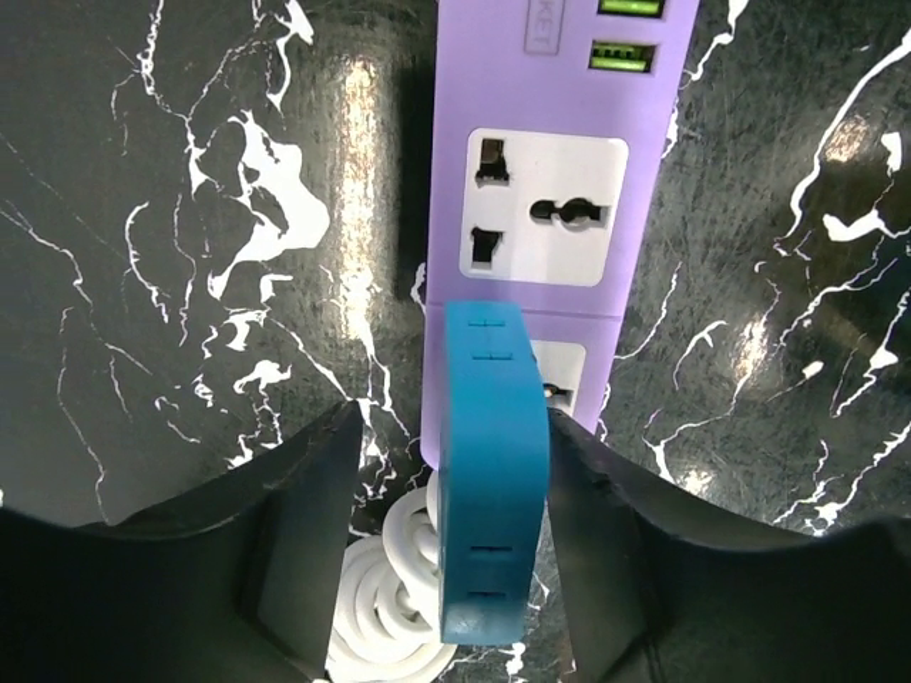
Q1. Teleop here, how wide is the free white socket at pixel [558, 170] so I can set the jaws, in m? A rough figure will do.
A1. 0.03 m

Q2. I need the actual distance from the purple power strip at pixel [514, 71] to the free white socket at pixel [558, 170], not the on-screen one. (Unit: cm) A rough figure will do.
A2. 2 cm

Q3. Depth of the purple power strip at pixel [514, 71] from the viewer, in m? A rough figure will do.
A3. 0.11 m

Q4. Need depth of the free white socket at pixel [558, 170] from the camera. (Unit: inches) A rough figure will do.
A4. 5 in

